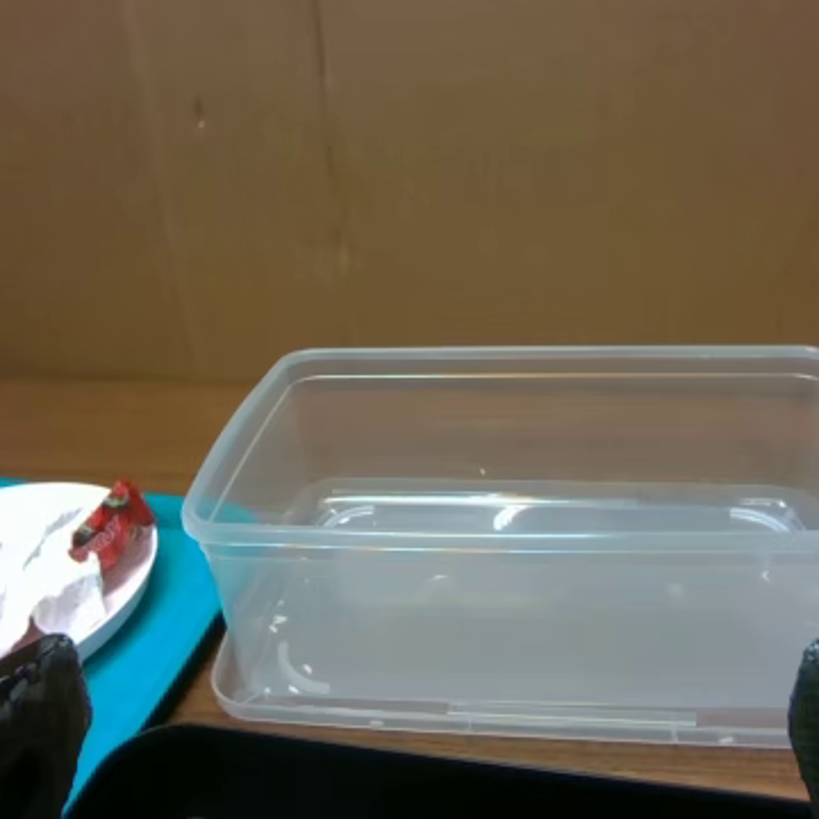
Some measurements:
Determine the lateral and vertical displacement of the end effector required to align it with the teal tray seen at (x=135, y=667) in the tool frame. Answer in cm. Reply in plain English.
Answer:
To line the gripper up with the teal tray seen at (x=135, y=667) in its own frame, it should move 14.5 centimetres left and 18.9 centimetres down.
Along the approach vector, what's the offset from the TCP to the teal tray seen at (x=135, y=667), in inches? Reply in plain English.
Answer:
The approach depth from the fingertips to the teal tray seen at (x=135, y=667) is about 7.7 inches.
